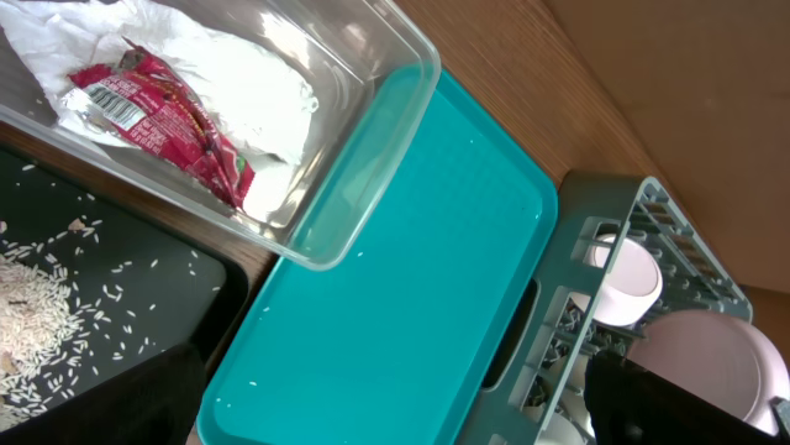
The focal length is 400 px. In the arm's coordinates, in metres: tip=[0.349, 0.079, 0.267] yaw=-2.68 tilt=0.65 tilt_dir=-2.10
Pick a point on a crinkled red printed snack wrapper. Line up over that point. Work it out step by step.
Crinkled red printed snack wrapper: at (149, 105)
Where the gripper would land: (215, 228)
Offset right in the image ≈ -0.042 m
Offset up in the image ≈ 0.087 m
Image right, in the arm's axes = (cos(yaw), sin(yaw)) = (cos(-2.68), sin(-2.68)) = (-0.895, -0.445)
Image up, in the arm's axes = (-sin(yaw), cos(yaw)) = (0.445, -0.895)
Move = offset right × image right + offset up × image up = -0.042 × (-0.895, -0.445) + 0.087 × (0.445, -0.895) = (0.076, -0.059) m
New position = tip + move = (0.349, 0.079) + (0.076, -0.059) = (0.425, 0.020) m
Length of the move = √(0.076² + (-0.059)²) = 0.096 m
Lined up before the move (within 0.02 m)? 0.096 ≥ 0.02, so no
